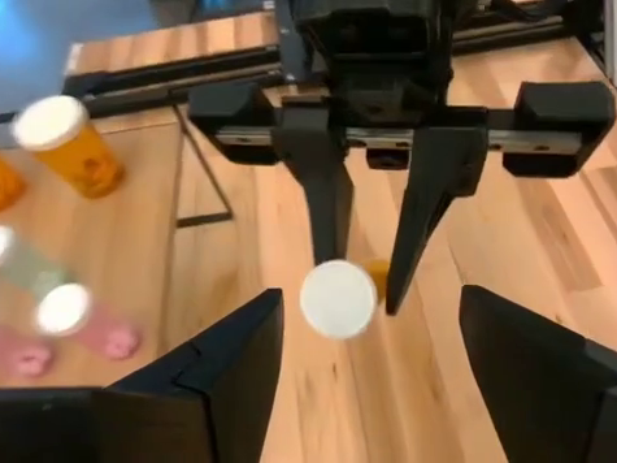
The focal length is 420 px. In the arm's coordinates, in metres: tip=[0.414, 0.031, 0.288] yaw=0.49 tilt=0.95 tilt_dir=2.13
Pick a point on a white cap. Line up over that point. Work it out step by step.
White cap: at (338, 291)
Spot straight below the gripper: (379, 452)
Error right in the picture ~ -0.011 m
Error up in the picture ~ 0.017 m
Picture right, in the arm's axes = (cos(yaw), sin(yaw)) = (cos(0.49), sin(0.49)) = (0.882, 0.471)
Picture up, in the arm's axes = (-sin(yaw), cos(yaw)) = (-0.471, 0.882)
Move = error right * picture right + error up * picture up = -0.011 * (0.882, 0.471) + 0.017 * (-0.471, 0.882) = (-0.018, 0.010) m
Goal = tip + move = (0.414, 0.031) + (-0.018, 0.010) = (0.396, 0.041) m
Distance to move = sqrt((-0.018)**2 + 0.010**2) = 0.021 m
Lined up to begin with (within 0.02 m)? 0.021 >= 0.02, so no
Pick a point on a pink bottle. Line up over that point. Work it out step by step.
Pink bottle: at (70, 317)
Spot straight below the gripper: (379, 452)
Error right in the picture ~ -0.148 m
Error up in the picture ~ 0.035 m
Picture right, in the arm's axes = (cos(yaw), sin(yaw)) = (cos(0.49), sin(0.49)) = (0.882, 0.471)
Picture up, in the arm's axes = (-sin(yaw), cos(yaw)) = (-0.471, 0.882)
Move = error right * picture right + error up * picture up = -0.148 * (0.882, 0.471) + 0.035 * (-0.471, 0.882) = (-0.147, -0.039) m
Goal = tip + move = (0.414, 0.031) + (-0.147, -0.039) = (0.267, -0.008) m
Distance to move = sqrt((-0.147)**2 + (-0.039)**2) = 0.152 m
Lined up to begin with (within 0.02 m)? 0.152 >= 0.02, so no
